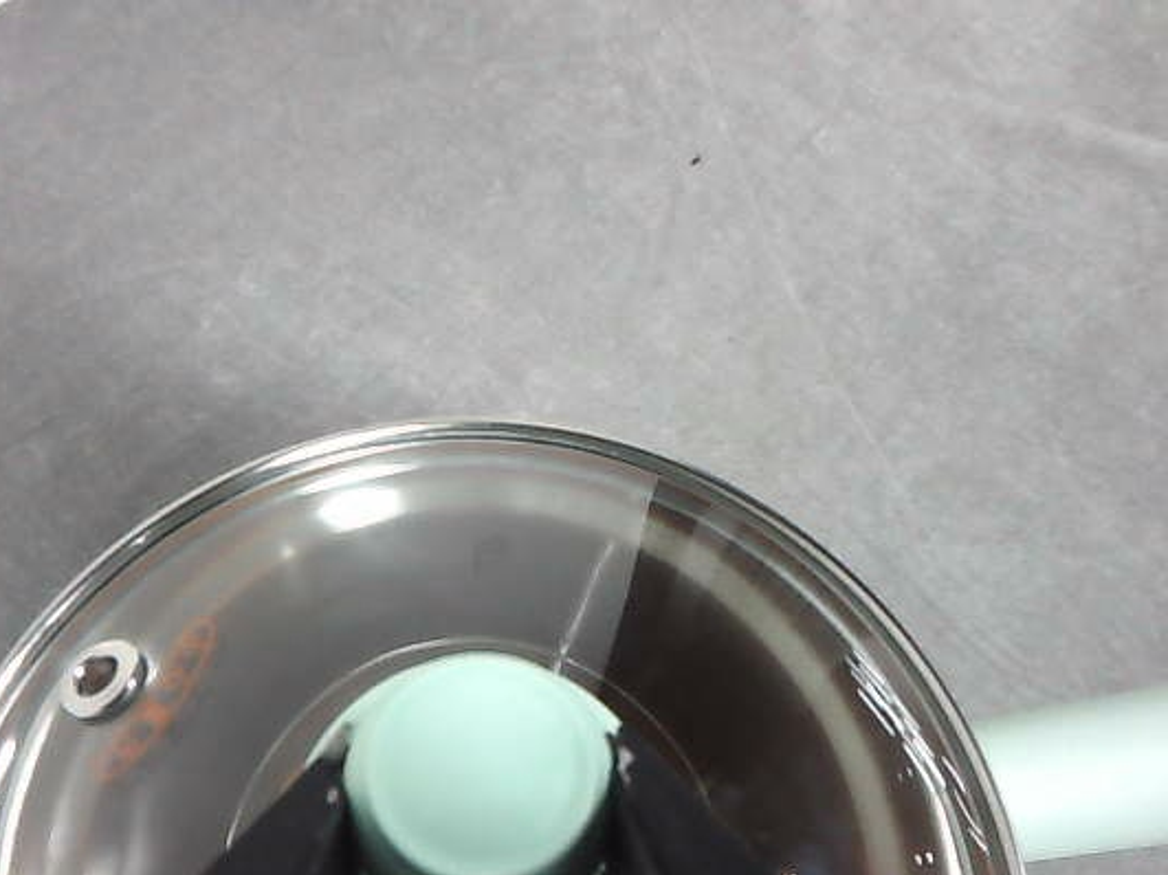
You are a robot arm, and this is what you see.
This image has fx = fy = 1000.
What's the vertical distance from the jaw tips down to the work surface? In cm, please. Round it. The fingertips are 19 cm off the work surface.
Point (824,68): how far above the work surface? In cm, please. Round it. Measured up from the work surface, point (824,68) is at 0 cm.
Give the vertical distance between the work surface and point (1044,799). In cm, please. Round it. Point (1044,799) is 12 cm above the work surface.
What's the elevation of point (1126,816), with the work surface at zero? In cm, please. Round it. Point (1126,816) is 11 cm above the work surface.
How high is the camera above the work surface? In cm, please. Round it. The camera is 31 cm above the work surface.
